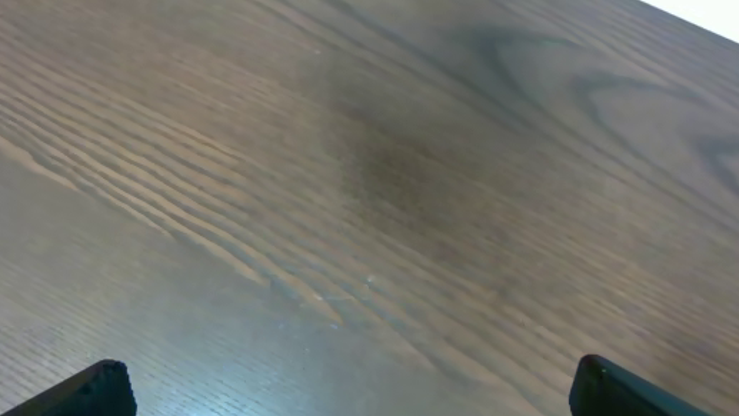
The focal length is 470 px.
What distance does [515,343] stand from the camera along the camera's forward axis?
1.109 ft

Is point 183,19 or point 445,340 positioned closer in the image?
point 445,340

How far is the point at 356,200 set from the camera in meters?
0.350

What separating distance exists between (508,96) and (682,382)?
0.246 meters

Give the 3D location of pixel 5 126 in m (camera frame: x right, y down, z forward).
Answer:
(-0.280, -0.063, 0.338)

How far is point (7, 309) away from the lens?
30.9 centimetres

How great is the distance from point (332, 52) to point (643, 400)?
1.133ft

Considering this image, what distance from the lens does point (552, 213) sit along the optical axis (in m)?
0.362

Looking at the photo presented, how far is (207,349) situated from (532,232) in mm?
252

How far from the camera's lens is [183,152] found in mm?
346

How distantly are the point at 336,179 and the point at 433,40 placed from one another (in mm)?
142

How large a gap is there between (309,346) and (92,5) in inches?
12.76

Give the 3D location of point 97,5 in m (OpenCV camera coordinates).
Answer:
(-0.222, -0.166, 0.366)

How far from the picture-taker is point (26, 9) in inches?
14.16

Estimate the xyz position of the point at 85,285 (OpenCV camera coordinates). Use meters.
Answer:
(-0.204, 0.055, 0.318)

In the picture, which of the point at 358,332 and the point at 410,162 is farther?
the point at 410,162

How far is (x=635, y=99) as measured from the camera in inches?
15.31

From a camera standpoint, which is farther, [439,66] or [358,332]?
[439,66]

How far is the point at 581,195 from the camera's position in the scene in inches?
14.45

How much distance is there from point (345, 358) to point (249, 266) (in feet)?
0.310

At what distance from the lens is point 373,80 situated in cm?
37.2
